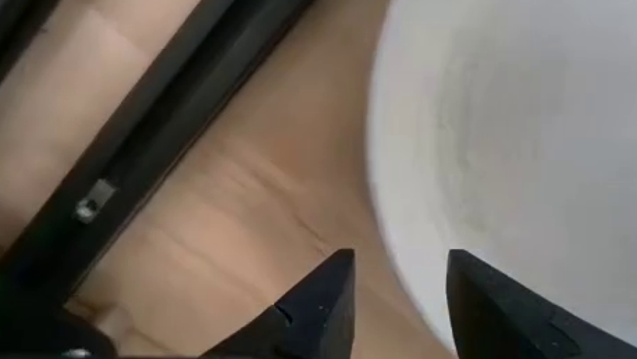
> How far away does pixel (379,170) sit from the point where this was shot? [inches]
About 5.3 in from the camera.
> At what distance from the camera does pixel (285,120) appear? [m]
0.146 m or so.
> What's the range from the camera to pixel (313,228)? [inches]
Roughly 6.1 in.
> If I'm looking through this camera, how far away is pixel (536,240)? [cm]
Somewhere near 15.3 cm.
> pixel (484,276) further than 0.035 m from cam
yes
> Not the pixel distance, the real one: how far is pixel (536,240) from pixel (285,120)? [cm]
9.7 cm or so.
